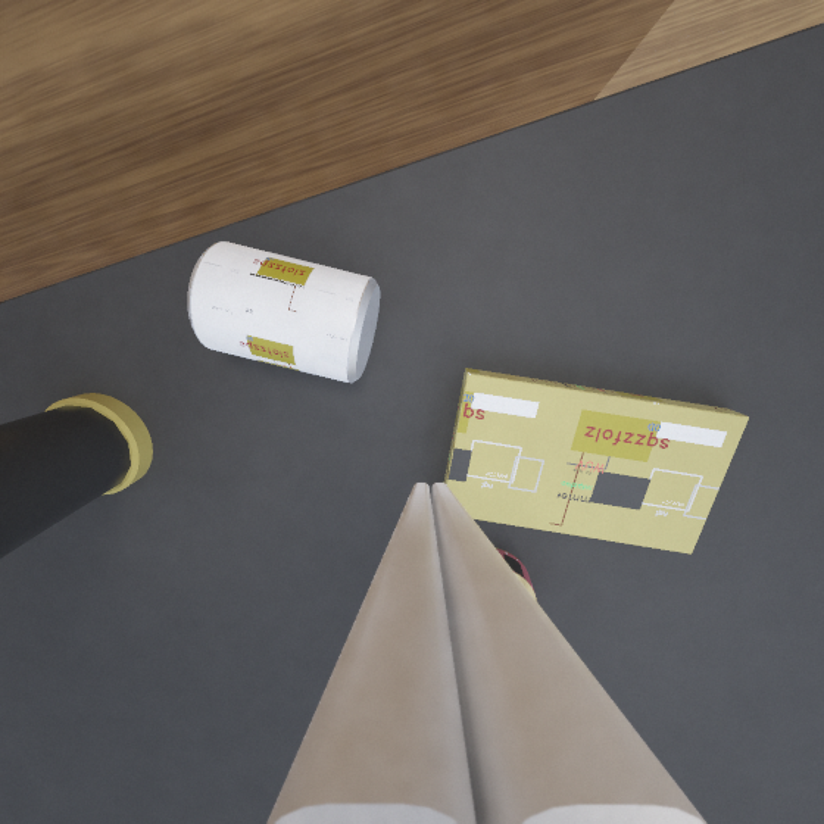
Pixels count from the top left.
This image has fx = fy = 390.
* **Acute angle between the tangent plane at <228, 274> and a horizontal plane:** 31°
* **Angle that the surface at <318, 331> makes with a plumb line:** 88°
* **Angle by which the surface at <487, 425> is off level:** 0°
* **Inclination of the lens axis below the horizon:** 73°
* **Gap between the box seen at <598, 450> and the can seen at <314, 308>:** 77 mm
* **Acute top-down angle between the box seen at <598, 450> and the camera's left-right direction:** 8°
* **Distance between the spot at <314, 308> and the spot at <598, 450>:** 235 mm
